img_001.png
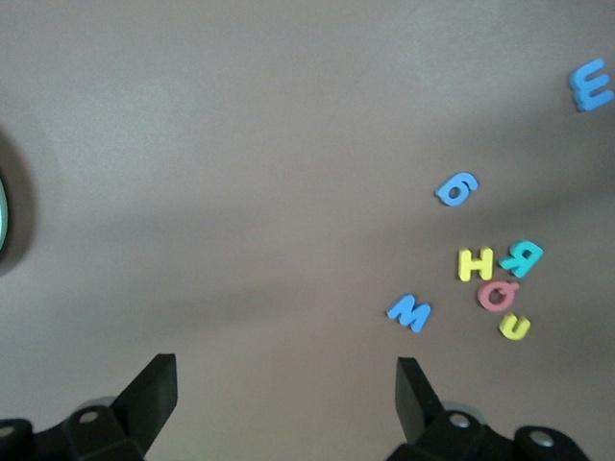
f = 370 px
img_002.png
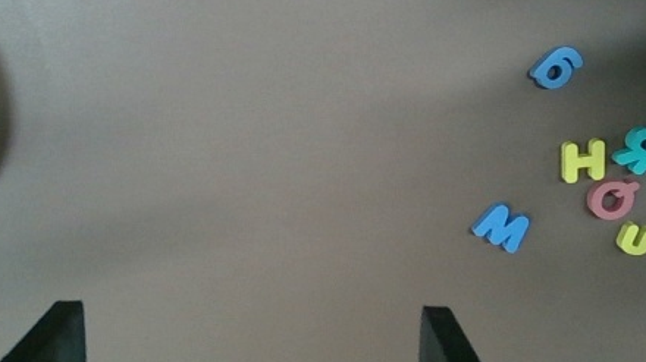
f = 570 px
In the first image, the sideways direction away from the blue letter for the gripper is left.
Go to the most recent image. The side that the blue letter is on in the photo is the right.
